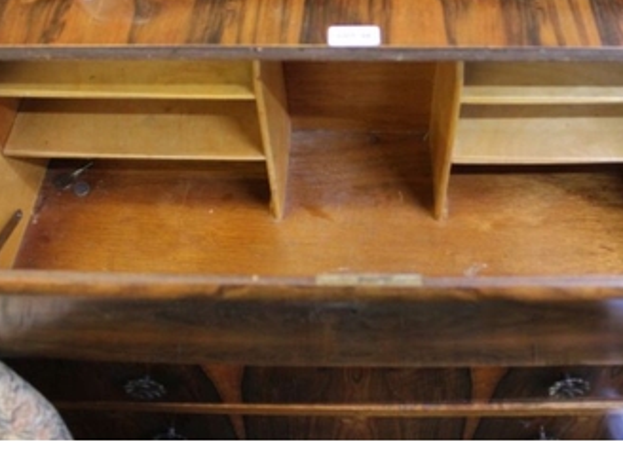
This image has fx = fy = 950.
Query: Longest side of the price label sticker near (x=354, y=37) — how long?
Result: 4.7 cm
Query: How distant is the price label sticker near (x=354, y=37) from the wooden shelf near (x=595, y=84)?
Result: 26.4 cm
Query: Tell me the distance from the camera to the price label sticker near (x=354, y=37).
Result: 83.5 cm
